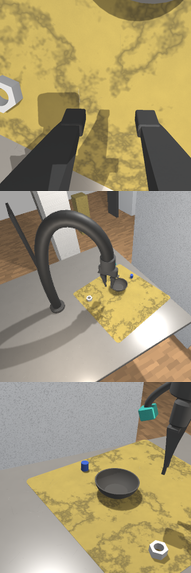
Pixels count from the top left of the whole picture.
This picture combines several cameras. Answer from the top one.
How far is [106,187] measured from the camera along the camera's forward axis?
0.923 feet

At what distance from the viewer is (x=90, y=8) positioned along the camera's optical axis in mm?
205

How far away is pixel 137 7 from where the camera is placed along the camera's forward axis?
19.9cm

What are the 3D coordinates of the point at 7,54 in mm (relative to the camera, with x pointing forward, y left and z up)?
(233, 90, 42)

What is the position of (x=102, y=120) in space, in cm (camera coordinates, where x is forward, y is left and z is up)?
(24.6, -0.8, -2.8)

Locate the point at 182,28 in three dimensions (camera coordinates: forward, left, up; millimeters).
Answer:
(200, -83, 63)

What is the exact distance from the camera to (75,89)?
0.237 m

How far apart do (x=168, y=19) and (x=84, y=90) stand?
110mm

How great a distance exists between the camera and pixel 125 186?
27.7cm

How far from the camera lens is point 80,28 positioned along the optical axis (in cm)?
21.3

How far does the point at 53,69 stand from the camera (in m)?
0.232

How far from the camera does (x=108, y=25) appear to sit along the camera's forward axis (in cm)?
20.8

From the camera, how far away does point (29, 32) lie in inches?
8.71
